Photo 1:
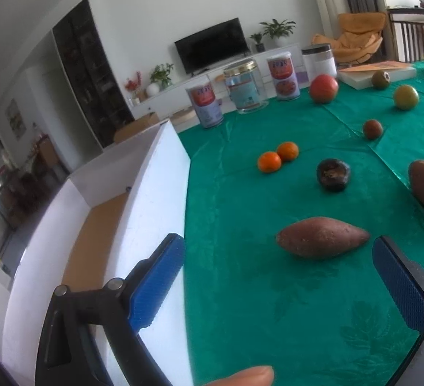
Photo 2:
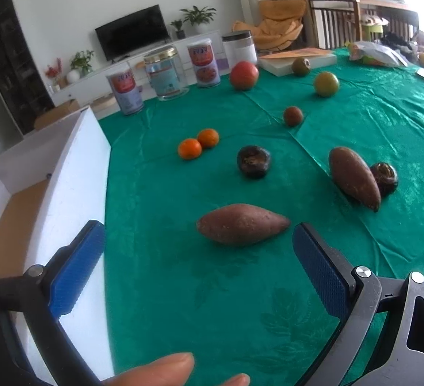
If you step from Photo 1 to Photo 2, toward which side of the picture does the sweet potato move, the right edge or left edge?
Left edge.
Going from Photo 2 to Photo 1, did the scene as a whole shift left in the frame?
No.
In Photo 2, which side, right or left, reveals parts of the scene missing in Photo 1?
Right.
